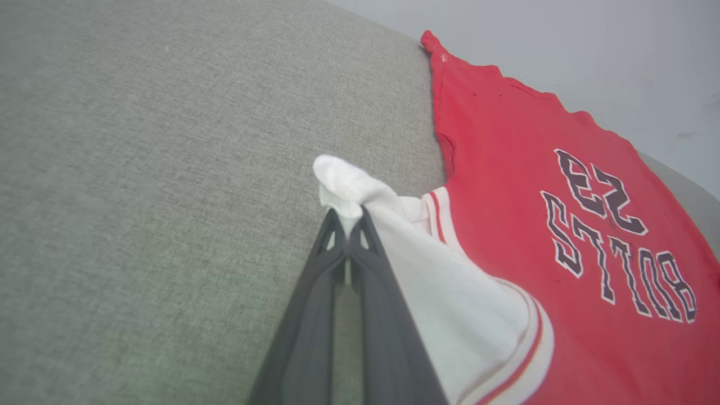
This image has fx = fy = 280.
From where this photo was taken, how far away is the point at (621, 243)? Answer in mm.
222
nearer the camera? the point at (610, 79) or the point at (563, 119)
point at (563, 119)
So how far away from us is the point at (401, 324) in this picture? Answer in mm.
61
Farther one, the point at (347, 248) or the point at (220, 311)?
point at (220, 311)
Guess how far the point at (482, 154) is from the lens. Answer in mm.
226
